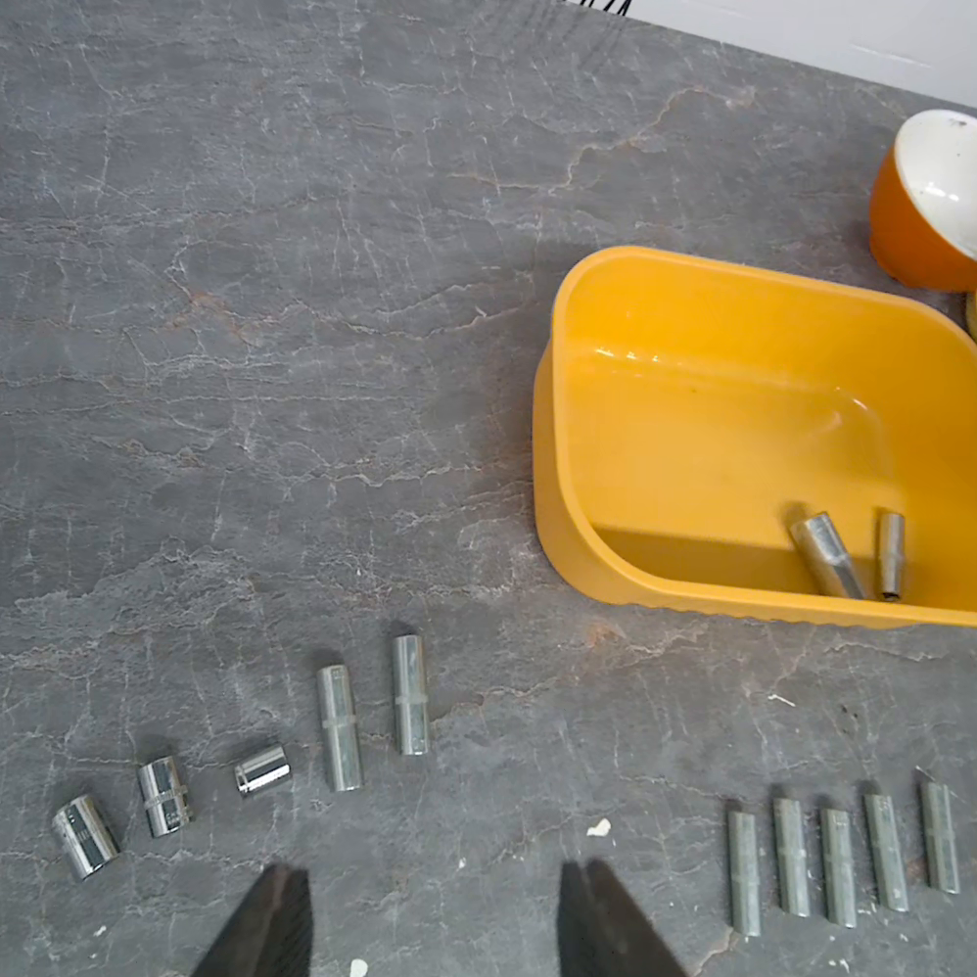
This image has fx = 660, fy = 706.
1. Measuring x from the photo's centre, increasing to the left, is the thicker socket at (825, 555)'s horizontal error positive or negative?
Negative.
2. In a horizontally flipped, selfie-style version of this photo, is the thicker socket at (825, 555) on the right or left?
Left.
